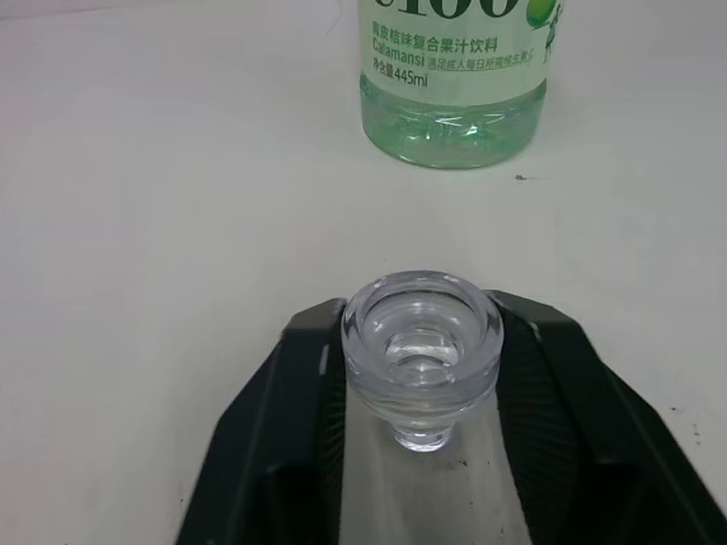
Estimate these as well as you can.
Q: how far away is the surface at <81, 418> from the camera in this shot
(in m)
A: 0.11 meters or so.
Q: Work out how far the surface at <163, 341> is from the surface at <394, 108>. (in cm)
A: About 10 centimeters, straight-line.
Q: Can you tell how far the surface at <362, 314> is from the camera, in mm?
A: I'd estimate 92 millimeters.
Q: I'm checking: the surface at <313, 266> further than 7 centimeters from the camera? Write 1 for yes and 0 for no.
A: 1
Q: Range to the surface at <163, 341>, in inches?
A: The surface at <163, 341> sits about 5 inches away.
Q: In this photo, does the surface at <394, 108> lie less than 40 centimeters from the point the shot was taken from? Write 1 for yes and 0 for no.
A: 1
